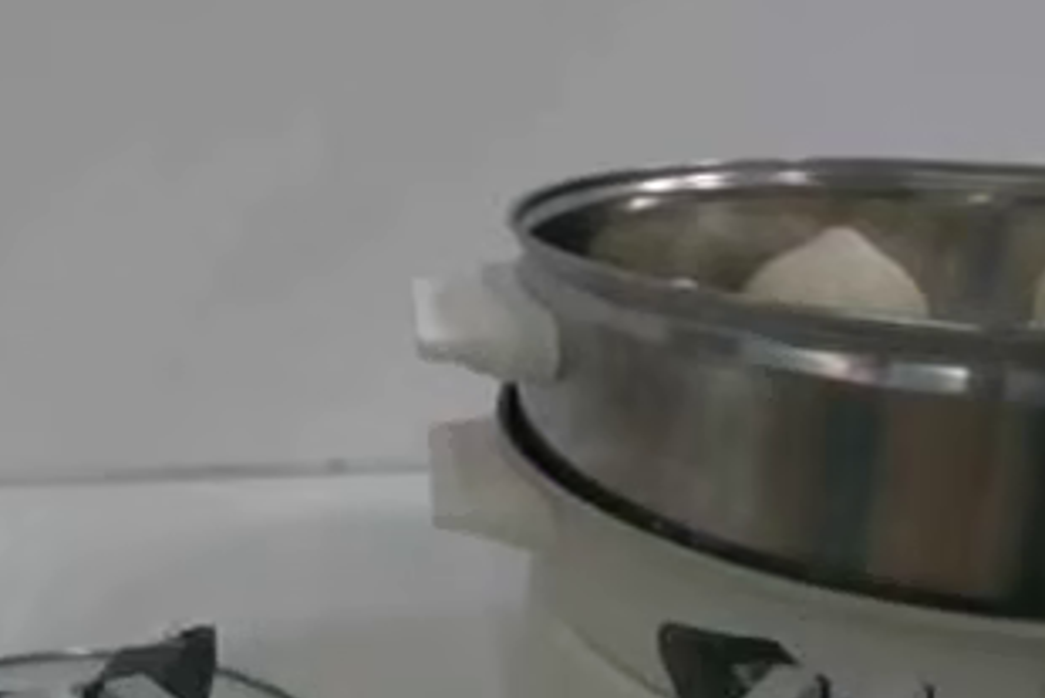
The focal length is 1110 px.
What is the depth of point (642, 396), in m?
0.312
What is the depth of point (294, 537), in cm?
64.1
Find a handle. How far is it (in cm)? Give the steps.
Location: (483, 325)
Opposite edges: (416, 323), (554, 323)
Span in the image = 554 - 416 = 138 px
Physical span ≈ 4.5 cm
Distance from the camera = focal length × physical span / span in the image = 1110 × 4.5 / 138 = 36.2 cm
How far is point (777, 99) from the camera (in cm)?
66.0
